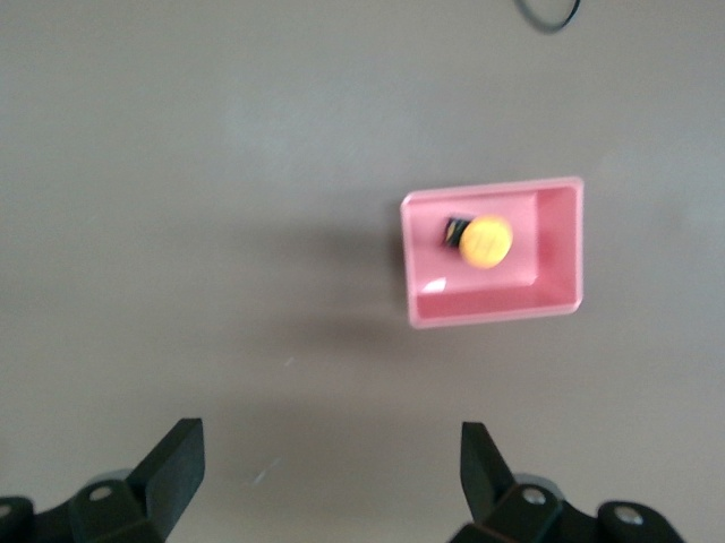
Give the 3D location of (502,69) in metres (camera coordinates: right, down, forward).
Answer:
(0.124, -0.184, 0.393)

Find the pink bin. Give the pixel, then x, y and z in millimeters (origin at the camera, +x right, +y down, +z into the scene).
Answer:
(492,189), at (104, -69, 359)

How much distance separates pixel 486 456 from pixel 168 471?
0.090 metres

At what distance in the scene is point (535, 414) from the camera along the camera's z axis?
46.2cm

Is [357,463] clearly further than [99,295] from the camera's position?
Yes

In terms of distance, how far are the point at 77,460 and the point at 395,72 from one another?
0.502 metres

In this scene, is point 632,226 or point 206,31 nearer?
point 206,31

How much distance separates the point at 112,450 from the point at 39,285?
7.24 inches

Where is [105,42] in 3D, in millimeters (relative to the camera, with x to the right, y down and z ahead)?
(-225, -201, 377)

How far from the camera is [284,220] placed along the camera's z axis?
0.412m

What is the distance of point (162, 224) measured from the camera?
40.9 centimetres

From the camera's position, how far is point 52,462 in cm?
45.2

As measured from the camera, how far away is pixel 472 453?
129 millimetres

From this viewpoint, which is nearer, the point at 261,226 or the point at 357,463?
the point at 261,226

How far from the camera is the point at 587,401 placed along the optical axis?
0.461 meters

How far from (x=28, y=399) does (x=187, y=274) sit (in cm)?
21.2

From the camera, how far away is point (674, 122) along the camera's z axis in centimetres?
40.8

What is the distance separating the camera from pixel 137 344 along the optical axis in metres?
0.431
